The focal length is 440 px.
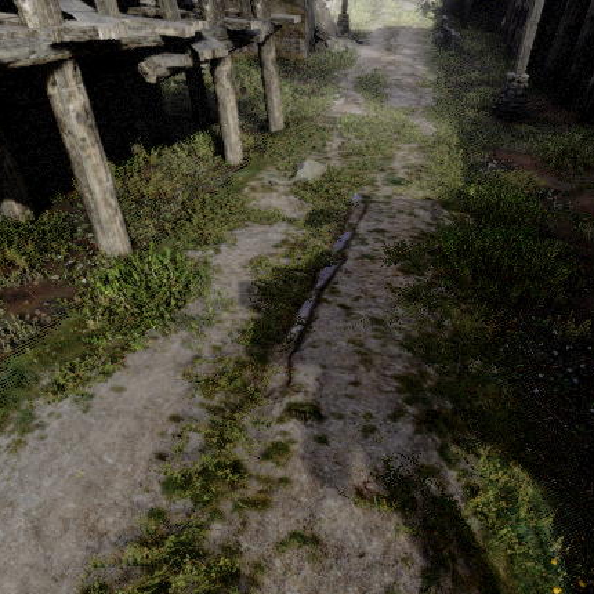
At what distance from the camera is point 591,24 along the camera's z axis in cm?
1319

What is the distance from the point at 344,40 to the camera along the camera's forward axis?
22.1 m

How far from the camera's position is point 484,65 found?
780 inches

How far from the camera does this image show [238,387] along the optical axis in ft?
13.9

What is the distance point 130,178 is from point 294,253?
14.0 feet

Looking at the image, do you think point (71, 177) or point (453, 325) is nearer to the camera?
point (453, 325)

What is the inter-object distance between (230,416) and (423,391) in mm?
1781

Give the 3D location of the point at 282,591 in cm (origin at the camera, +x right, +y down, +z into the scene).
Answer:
(-8, 181, 283)

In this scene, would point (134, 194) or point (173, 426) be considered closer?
point (173, 426)

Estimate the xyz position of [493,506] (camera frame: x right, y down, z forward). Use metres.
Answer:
(1.48, 1.56, 3.30)

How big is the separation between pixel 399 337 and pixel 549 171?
740cm

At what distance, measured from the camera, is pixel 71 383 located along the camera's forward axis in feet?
13.5

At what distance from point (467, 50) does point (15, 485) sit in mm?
26136

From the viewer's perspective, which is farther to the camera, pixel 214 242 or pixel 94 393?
pixel 214 242

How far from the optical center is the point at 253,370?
14.5 feet

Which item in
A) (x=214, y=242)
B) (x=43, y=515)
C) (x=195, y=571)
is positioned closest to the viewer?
(x=195, y=571)

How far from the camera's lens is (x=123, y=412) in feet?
12.9

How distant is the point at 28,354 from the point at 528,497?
4.82 meters

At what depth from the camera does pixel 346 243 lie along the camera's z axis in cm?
660

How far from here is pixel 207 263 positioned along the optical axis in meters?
5.79

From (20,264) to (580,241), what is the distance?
28.0 ft

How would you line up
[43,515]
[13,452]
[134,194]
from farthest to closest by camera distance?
1. [134,194]
2. [13,452]
3. [43,515]

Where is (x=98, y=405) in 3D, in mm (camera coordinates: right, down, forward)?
(-1698, 925, 3995)
